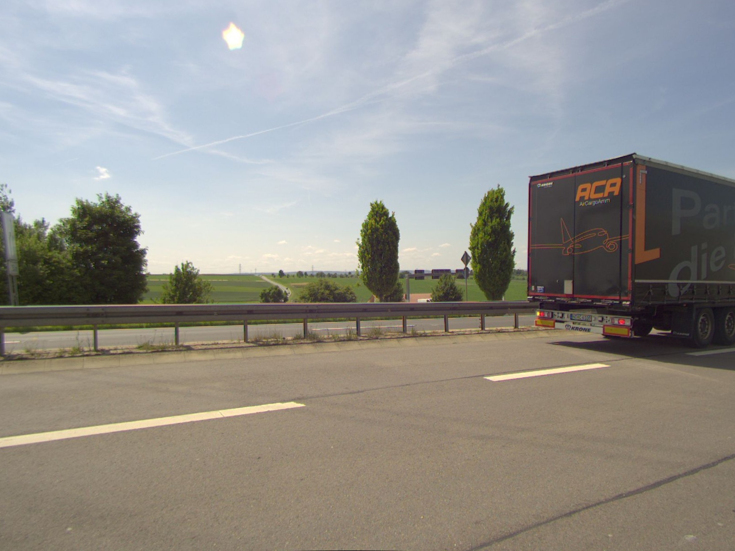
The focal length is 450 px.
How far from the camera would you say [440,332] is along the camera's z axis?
1092 cm

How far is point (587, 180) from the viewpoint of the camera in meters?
10.0

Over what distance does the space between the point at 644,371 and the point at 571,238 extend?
3747 millimetres

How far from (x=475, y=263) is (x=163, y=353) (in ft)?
99.8

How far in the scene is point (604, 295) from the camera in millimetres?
9698

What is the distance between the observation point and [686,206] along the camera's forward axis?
1050 cm

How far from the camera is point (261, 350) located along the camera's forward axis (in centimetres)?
842

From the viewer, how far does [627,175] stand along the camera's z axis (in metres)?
9.36

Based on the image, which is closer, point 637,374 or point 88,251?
point 637,374

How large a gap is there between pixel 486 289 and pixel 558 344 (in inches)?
1046

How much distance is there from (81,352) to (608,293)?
10.0 metres

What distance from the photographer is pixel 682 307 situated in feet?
35.6

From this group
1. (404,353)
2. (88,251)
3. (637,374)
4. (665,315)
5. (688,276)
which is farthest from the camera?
(88,251)

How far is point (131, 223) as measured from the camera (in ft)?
121

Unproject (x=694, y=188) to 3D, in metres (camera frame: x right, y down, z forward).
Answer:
(7.49, -1.91, 10.63)

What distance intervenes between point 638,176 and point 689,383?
440 centimetres

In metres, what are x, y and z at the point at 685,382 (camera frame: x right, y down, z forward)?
(4.72, 1.53, 6.85)

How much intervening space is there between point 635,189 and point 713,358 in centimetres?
350

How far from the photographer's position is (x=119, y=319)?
7.65 m

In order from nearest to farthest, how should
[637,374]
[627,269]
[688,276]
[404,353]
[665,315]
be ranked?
[637,374], [404,353], [627,269], [688,276], [665,315]

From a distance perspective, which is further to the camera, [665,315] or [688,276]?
[665,315]

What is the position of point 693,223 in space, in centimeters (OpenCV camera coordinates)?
(740, -112, 1053)

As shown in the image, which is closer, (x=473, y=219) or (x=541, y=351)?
(x=541, y=351)
